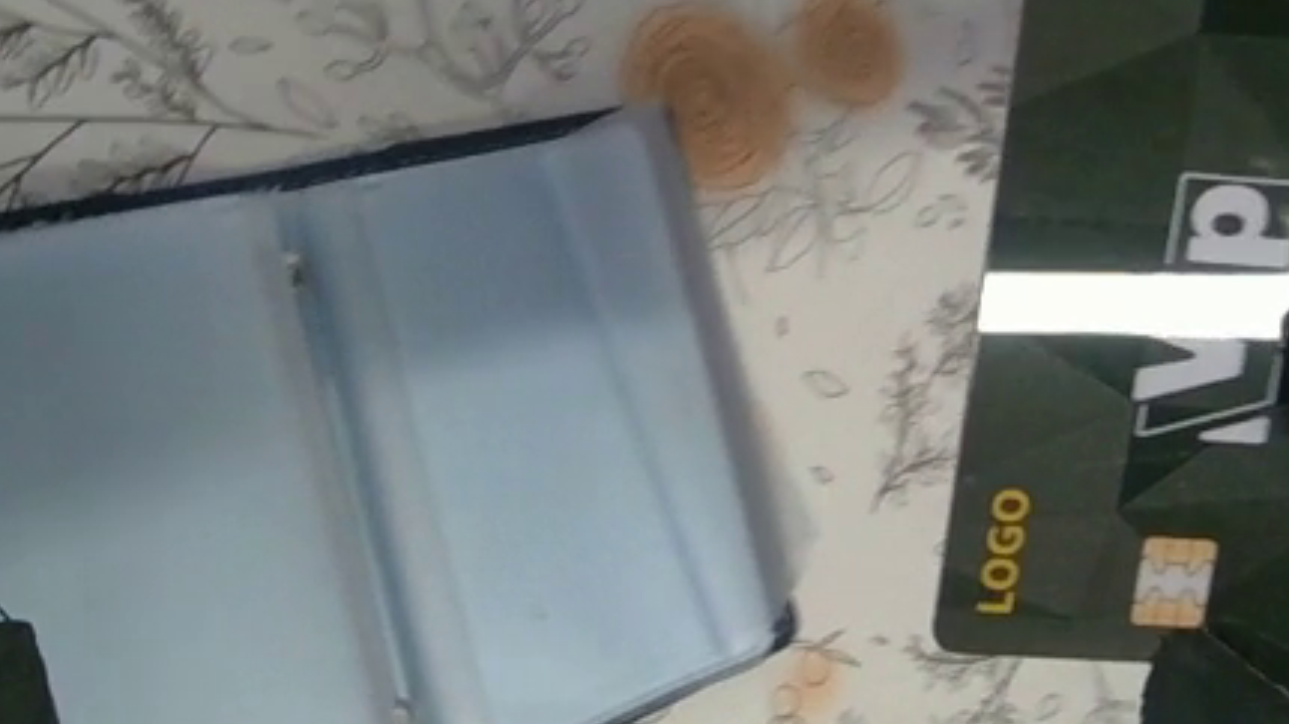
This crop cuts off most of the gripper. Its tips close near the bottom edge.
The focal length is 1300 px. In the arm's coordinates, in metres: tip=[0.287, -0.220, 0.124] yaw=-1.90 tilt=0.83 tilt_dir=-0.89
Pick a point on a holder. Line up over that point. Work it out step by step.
Holder: at (264, 438)
Going straight down, the gripper lands at: (244, 618)
Error right in the image: about 0.001 m
Error up in the image: about 0.025 m
Image right, in the arm's axes = (cos(yaw), sin(yaw)) = (cos(-1.90), sin(-1.90)) = (-0.323, -0.946)
Image up, in the arm's axes = (-sin(yaw), cos(yaw)) = (0.946, -0.323)
Move = error right * image right + error up * image up = 0.001 * (-0.323, -0.946) + 0.025 * (0.946, -0.323) = (0.023, -0.009) m
Goal = tip + move = (0.287, -0.220) + (0.023, -0.009) = (0.310, -0.229) m
Length of the move = sqrt(0.023^2 + (-0.009)^2) = 0.025 m
Lined up to begin with (within 0.02 m)? 0.025 >= 0.02, so no
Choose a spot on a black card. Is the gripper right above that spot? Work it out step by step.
Black card: at (1191, 169)
Going straight down, the gripper lands at: (244, 618)
Error right in the image: about 0.071 m
Error up in the image: about 0.049 m
Image right, in the arm's axes = (cos(yaw), sin(yaw)) = (cos(-1.90), sin(-1.90)) = (-0.323, -0.946)
Image up, in the arm's axes = (-sin(yaw), cos(yaw)) = (0.946, -0.323)
Move = error right * image right + error up * image up = 0.071 * (-0.323, -0.946) + 0.049 * (0.946, -0.323) = (0.023, -0.083) m
Goal = tip + move = (0.287, -0.220) + (0.023, -0.083) = (0.310, -0.303) m
Length of the move = sqrt(0.023^2 + (-0.083)^2) = 0.086 m
Lined up (within 0.02 m)? 0.086 >= 0.02, so no
